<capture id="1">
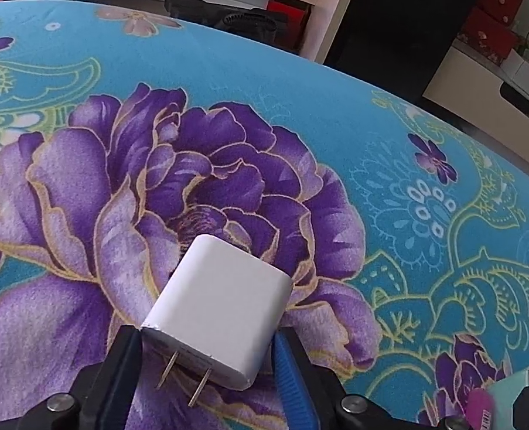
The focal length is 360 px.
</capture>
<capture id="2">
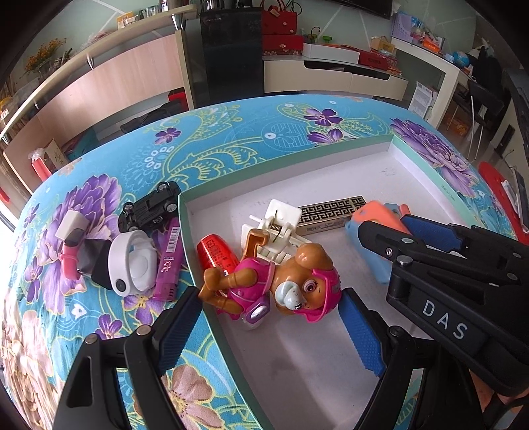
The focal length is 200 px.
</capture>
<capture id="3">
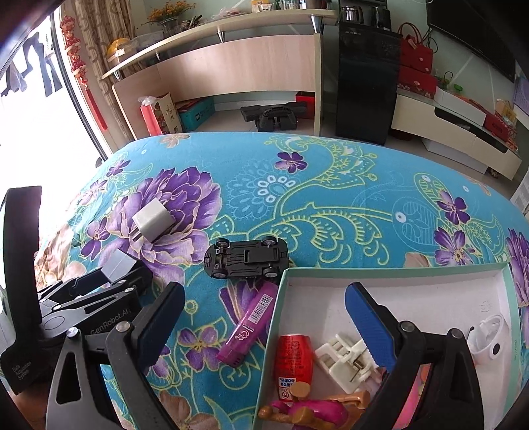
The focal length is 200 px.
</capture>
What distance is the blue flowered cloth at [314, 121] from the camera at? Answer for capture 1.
The blue flowered cloth at [314, 121] sits about 0.235 metres away.
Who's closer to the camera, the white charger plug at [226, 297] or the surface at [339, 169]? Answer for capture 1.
Looks like the white charger plug at [226, 297].
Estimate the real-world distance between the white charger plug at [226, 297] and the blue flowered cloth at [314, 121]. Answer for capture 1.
Close to 0.157 metres.
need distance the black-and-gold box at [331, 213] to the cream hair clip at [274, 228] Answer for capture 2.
Roughly 0.065 metres.
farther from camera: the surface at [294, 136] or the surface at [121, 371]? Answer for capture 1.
Probably the surface at [294, 136].
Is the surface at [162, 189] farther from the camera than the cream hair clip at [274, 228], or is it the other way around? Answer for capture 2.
The surface at [162, 189] is the more distant one.
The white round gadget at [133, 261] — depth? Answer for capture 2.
I'd say 0.154 metres.
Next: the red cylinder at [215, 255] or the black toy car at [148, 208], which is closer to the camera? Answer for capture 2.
I'd say the red cylinder.
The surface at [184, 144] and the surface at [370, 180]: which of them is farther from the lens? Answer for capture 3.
The surface at [184, 144] sits farther back.
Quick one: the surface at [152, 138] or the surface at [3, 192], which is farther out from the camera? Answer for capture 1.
That would be the surface at [152, 138].
